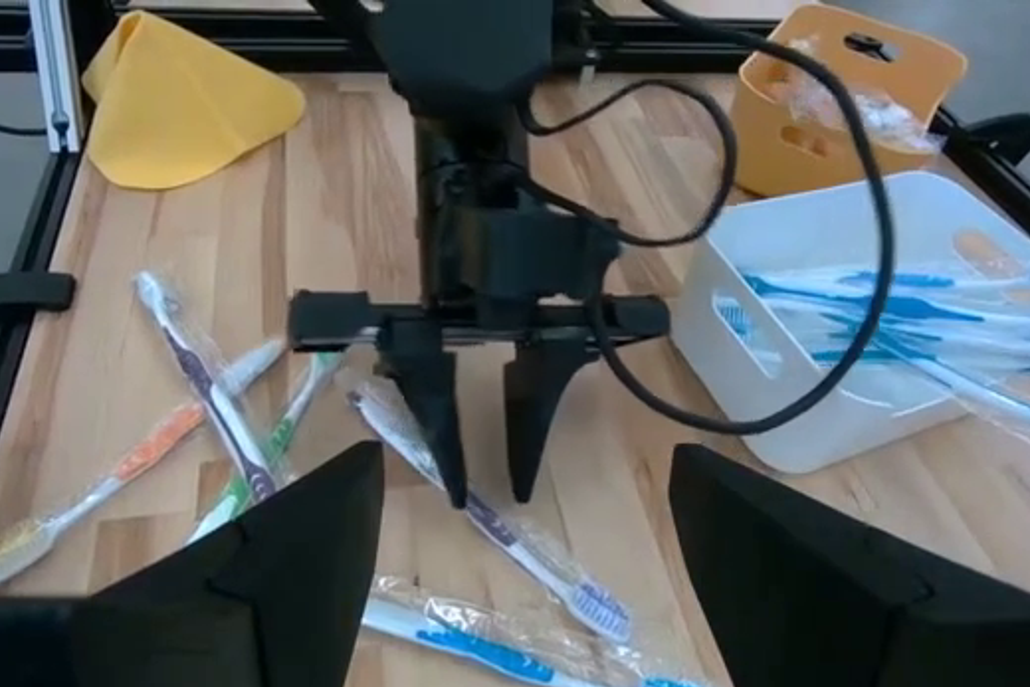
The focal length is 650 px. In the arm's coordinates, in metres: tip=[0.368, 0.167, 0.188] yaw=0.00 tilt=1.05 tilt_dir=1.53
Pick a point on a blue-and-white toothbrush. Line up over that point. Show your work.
Blue-and-white toothbrush: pixel (593, 604)
Where the gripper would land: below the image
Offset right in the image ≈ 0.063 m
Offset up in the image ≈ 0.047 m
Image right, in the arm's axes = (cos(yaw), sin(yaw)) = (cos(0.00), sin(0.00)) = (1.000, 0.000)
Image up, in the arm's axes = (-sin(yaw), cos(yaw)) = (0.000, 1.000)
Move = offset right × image right + offset up × image up = 0.063 × (1.000, 0.000) + 0.047 × (0.000, 1.000) = (0.063, 0.047) m
Target = tip + move = (0.368, 0.167) + (0.063, 0.047) = (0.431, 0.214) m
Distance to move = √(0.063² + 0.047²) = 0.079 m
Lined up before the move (within 0.02 m)? 0.079 ≥ 0.02, so no
